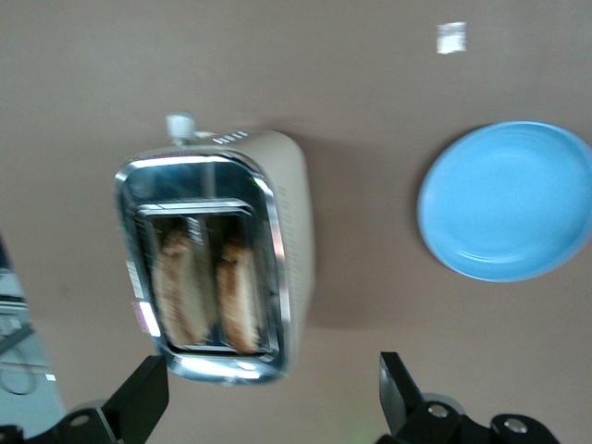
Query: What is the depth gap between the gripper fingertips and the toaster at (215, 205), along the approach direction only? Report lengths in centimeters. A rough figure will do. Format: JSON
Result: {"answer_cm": 15}
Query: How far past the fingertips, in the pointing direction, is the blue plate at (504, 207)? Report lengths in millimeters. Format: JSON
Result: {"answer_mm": 282}
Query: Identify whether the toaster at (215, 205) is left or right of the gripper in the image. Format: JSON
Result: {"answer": "left"}
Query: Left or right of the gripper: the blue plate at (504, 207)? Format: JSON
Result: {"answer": "right"}
